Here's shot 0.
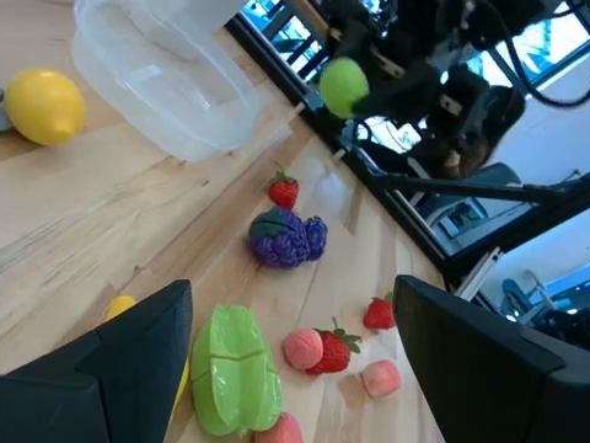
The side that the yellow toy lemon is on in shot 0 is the left.
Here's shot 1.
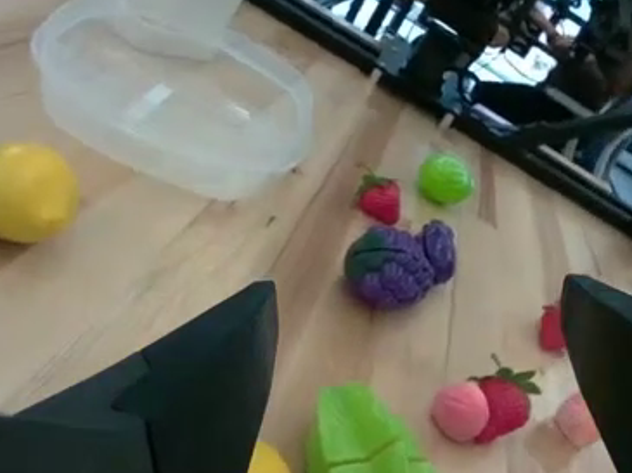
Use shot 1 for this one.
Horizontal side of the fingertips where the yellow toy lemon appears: left
